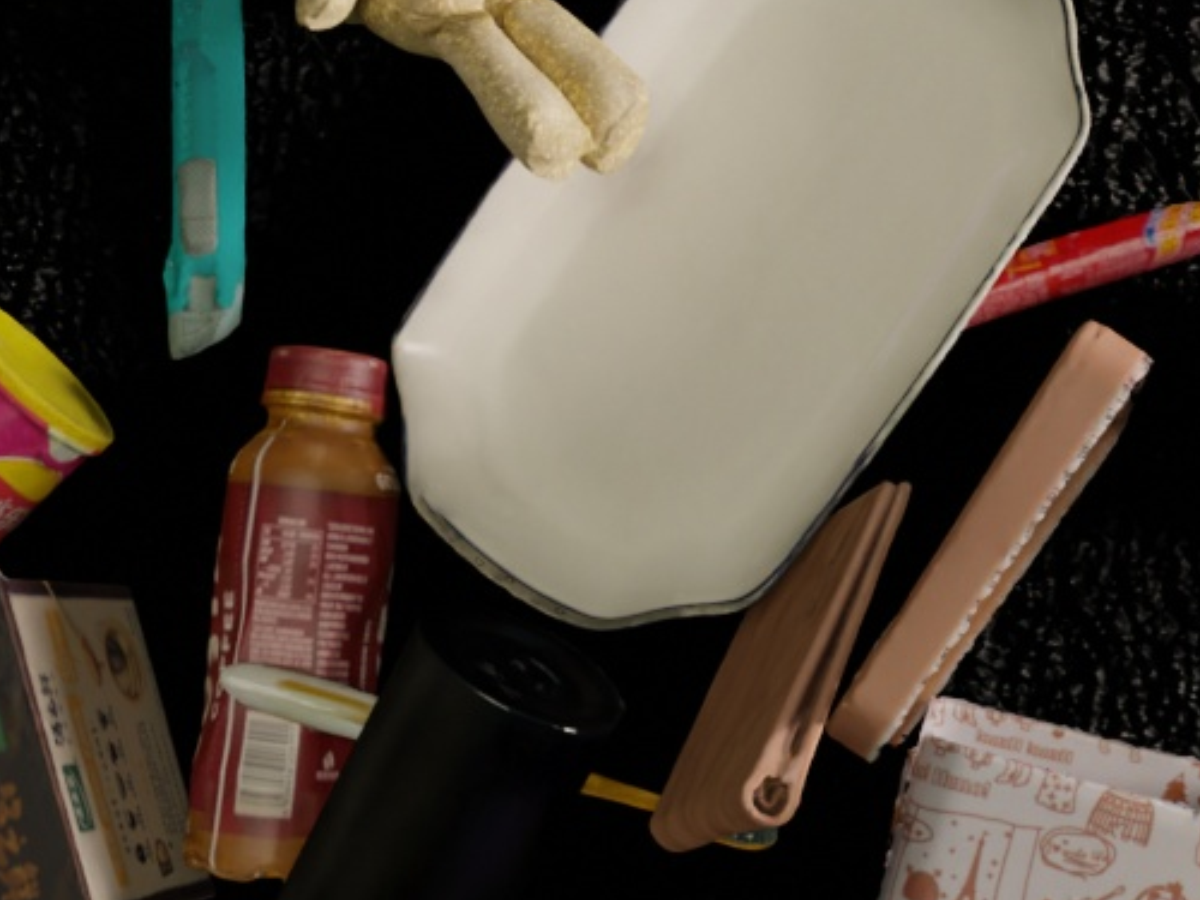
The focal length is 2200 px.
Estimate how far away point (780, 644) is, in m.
0.676
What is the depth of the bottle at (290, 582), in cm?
73.1
